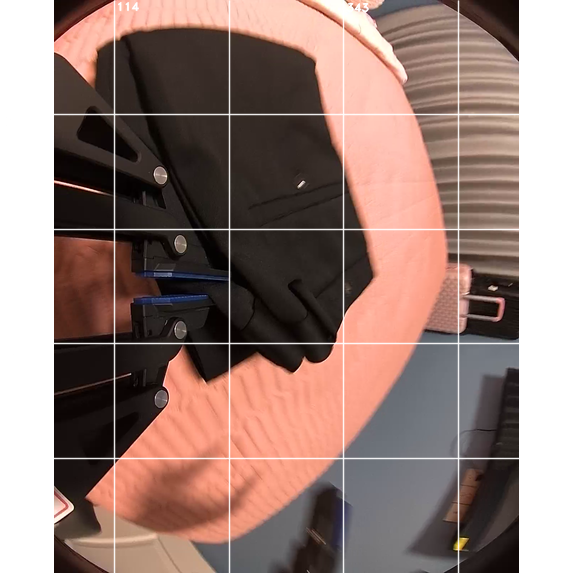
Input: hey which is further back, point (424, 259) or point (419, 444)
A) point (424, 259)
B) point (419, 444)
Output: B) point (419, 444)
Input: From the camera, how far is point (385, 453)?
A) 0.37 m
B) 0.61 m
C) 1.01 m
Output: B) 0.61 m
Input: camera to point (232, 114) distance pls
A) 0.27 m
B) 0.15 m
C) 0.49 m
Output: B) 0.15 m
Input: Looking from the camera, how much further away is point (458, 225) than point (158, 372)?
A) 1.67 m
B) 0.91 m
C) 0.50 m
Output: B) 0.91 m
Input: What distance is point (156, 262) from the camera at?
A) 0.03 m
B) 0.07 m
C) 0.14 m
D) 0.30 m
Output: B) 0.07 m
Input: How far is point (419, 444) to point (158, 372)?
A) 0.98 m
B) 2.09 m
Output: A) 0.98 m
